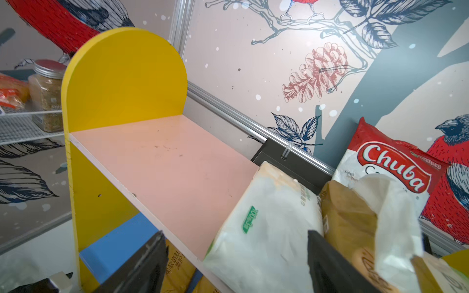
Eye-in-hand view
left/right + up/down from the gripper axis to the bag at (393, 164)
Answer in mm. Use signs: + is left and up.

[-331, -101]

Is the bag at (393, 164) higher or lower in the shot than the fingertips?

higher

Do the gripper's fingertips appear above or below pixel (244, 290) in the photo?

above

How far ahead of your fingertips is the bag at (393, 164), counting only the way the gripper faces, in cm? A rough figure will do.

23

